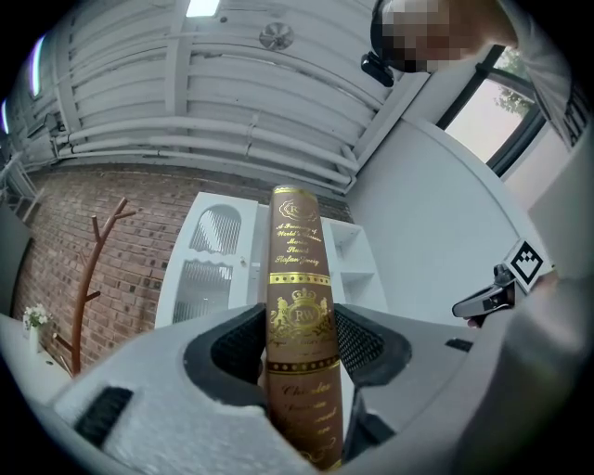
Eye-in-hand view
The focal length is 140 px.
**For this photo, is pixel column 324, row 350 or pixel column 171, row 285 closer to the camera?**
pixel column 324, row 350

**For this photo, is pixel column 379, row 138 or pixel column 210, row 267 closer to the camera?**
pixel column 210, row 267

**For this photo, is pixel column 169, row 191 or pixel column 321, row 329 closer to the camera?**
pixel column 321, row 329

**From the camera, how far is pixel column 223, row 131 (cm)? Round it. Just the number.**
84

